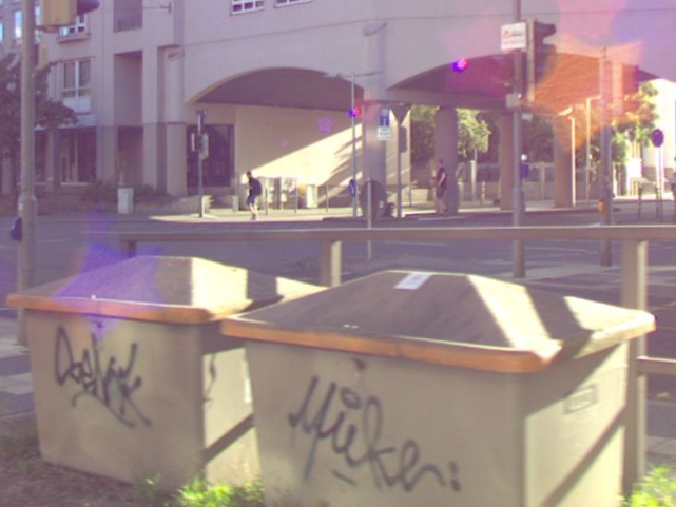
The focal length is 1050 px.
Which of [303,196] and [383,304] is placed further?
[303,196]

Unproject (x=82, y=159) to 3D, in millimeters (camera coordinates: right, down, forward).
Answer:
(-12998, -4602, 52177)

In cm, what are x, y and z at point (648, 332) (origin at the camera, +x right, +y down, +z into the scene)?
(274, 67, 991)

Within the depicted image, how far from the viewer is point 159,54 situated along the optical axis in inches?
1634

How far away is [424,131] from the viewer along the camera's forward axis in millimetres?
53418

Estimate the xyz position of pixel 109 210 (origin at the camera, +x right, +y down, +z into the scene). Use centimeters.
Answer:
(-933, -171, 4205)

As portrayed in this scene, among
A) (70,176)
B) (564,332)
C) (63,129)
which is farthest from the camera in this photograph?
(70,176)

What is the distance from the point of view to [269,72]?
38.1 metres

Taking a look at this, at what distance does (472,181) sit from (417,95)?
21287 mm

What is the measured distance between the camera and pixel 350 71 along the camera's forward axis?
35619 millimetres

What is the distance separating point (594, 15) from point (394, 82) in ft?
21.7

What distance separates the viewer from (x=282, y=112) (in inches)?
1794

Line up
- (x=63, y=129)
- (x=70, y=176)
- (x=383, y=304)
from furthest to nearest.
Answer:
(x=70, y=176) → (x=63, y=129) → (x=383, y=304)

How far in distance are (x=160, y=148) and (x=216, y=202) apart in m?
3.15

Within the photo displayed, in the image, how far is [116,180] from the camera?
4392cm

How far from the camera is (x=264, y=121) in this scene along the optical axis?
4468cm

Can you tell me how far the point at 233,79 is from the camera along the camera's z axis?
129 ft

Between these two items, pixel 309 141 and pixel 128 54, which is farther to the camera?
pixel 309 141

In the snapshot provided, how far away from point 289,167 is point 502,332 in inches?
1436

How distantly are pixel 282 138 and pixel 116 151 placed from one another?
7244 mm

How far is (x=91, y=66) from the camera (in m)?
44.3

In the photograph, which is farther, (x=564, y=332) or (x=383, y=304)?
(x=383, y=304)

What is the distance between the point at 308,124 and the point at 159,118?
7.84m
